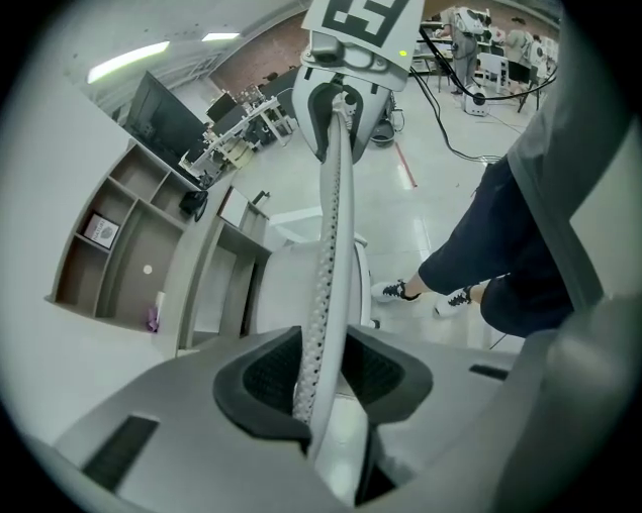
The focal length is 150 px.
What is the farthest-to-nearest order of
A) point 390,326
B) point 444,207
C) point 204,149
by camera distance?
point 204,149 → point 444,207 → point 390,326

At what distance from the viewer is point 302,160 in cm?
180.2

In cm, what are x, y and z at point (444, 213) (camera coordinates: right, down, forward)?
(84.1, -29.1, 85.6)

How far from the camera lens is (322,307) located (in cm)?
8.5

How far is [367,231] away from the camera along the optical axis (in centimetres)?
104.5

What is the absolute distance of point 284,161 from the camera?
6.519 ft

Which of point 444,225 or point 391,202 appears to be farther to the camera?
point 391,202

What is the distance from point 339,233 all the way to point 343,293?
38mm

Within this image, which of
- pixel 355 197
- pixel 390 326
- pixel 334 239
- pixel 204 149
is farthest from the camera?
pixel 204 149

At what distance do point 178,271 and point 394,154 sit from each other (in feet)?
6.138

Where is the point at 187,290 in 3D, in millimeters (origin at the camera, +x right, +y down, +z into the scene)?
(-510, 131, 466)

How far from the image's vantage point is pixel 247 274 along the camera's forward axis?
975 millimetres

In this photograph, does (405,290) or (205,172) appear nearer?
(405,290)

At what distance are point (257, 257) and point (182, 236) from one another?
0.525 metres

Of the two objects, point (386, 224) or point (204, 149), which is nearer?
point (386, 224)

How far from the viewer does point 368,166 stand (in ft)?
4.207

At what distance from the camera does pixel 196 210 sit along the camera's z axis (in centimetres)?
74.3

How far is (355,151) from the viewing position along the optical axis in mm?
156

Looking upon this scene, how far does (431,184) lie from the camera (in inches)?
38.05

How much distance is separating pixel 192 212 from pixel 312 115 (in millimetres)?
1047

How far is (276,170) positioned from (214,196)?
155.6cm

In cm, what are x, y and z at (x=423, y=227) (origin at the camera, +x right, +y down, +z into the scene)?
(67.2, -18.9, 88.9)

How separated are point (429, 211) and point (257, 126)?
10.925ft
